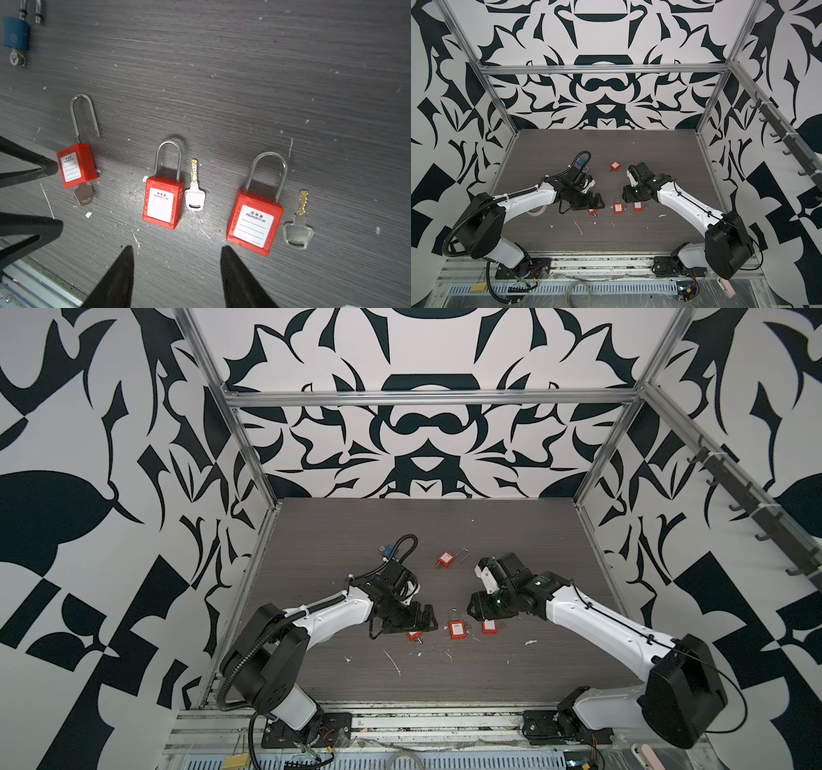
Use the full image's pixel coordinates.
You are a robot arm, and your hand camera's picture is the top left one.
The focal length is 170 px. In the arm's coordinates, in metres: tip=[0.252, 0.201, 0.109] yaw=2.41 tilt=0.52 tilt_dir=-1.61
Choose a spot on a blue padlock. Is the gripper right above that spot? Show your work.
Blue padlock: pixel (15, 35)
Where the gripper would land: (209, 198)
Offset right in the picture ~ -0.256 m
Offset up in the picture ~ 0.194 m
Picture right, in the arm's axes = (cos(yaw), sin(yaw)) = (cos(2.41), sin(2.41)) = (-0.744, 0.668)
Picture up, in the arm's axes = (-sin(yaw), cos(yaw)) = (-0.668, -0.744)
Move = offset right * picture right + offset up * picture up = -0.256 * (-0.744, 0.668) + 0.194 * (-0.668, -0.744) = (0.061, -0.315) m
Goal = tip + move = (0.252, 0.201) + (0.061, -0.315) = (0.313, -0.114) m
Length of the move = sqrt(0.061**2 + (-0.315)**2) = 0.321 m
Lined up (within 0.02 m)? 0.321 >= 0.02, so no
